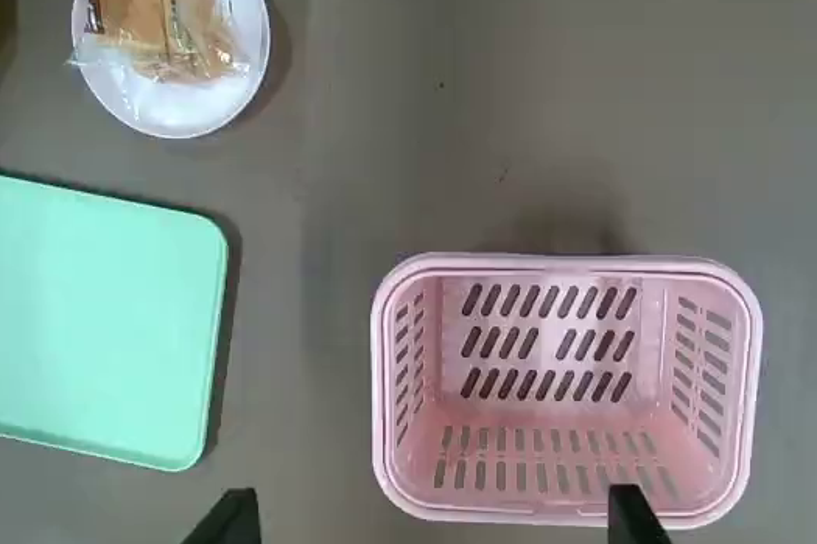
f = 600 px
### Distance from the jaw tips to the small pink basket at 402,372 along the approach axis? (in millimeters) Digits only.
321

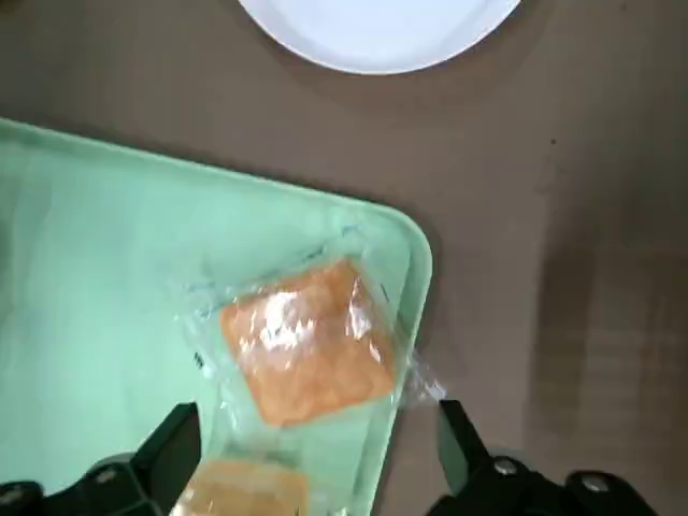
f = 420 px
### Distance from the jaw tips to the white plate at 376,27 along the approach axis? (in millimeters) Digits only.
100

